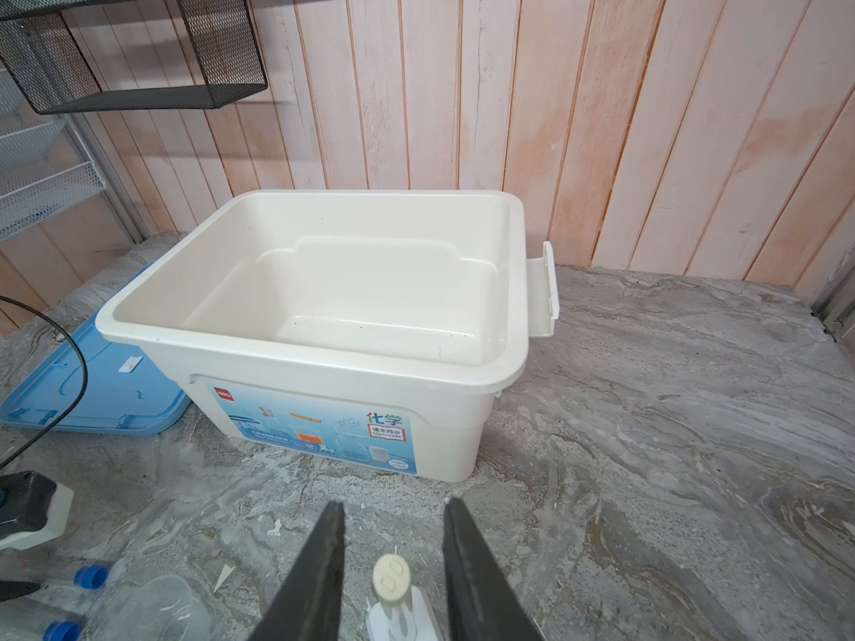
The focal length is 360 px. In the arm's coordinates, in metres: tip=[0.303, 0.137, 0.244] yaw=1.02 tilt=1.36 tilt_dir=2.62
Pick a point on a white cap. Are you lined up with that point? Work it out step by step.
White cap: at (391, 575)
Where the gripper would land if it went straight down: (409, 599)
Error right in the picture ≈ -0.006 m
Error up in the picture ≈ 0.007 m
Picture right, in the arm's axes = (cos(yaw), sin(yaw)) = (cos(1.02), sin(1.02)) = (0.523, 0.852)
Picture up, in the arm's axes = (-sin(yaw), cos(yaw)) = (-0.852, 0.523)
Move = error right × picture right + error up × picture up = -0.006 × (0.523, 0.852) + 0.007 × (-0.852, 0.523) = (-0.009, -0.001) m
Goal = tip + move = (0.303, 0.137) + (-0.009, -0.001) = (0.294, 0.136) m
Length of the move = √((-0.009)² + (-0.001)²) = 0.009 m
Lined up (within 0.02 m)? 0.009 < 0.02, so yes
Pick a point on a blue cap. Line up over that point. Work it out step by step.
Blue cap: at (92, 575)
Where the gripper would land if it went straight down: (409, 599)
Error right in the picture ≈ -0.274 m
Error up in the picture ≈ 0.062 m
Picture right, in the arm's axes = (cos(yaw), sin(yaw)) = (cos(1.02), sin(1.02)) = (0.523, 0.852)
Picture up, in the arm's axes = (-sin(yaw), cos(yaw)) = (-0.852, 0.523)
Move = error right × picture right + error up × picture up = -0.274 × (0.523, 0.852) + 0.062 × (-0.852, 0.523) = (-0.196, -0.201) m
Goal = tip + move = (0.303, 0.137) + (-0.196, -0.201) = (0.107, -0.064) m
Length of the move = √((-0.196)² + (-0.201)²) = 0.281 m
Lined up before the move (within 0.02 m)? 0.281 ≥ 0.02, so no
